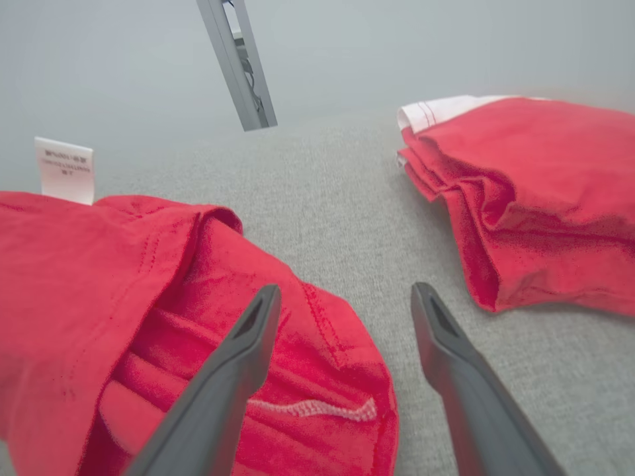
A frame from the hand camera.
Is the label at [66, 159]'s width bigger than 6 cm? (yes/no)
no
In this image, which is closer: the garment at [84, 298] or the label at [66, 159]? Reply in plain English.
The garment, it seems.
